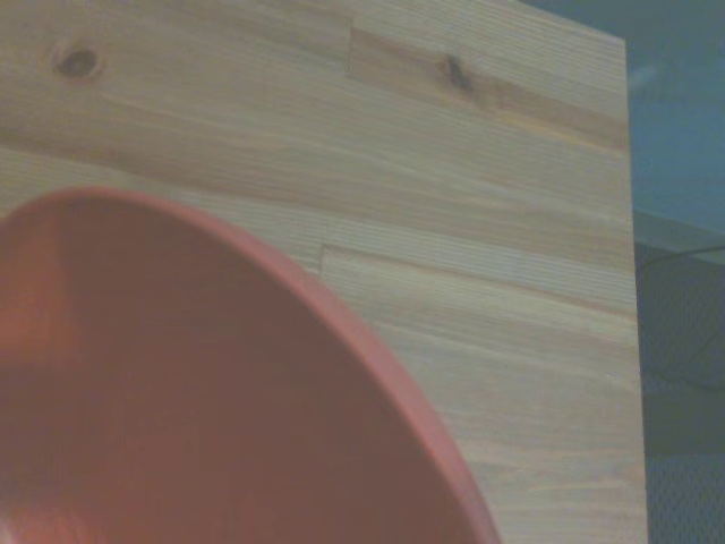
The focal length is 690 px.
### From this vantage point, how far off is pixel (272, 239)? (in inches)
12.6 inches

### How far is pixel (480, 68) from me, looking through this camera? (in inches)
15.5 inches

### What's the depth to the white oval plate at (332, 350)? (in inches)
Can't see any white oval plate

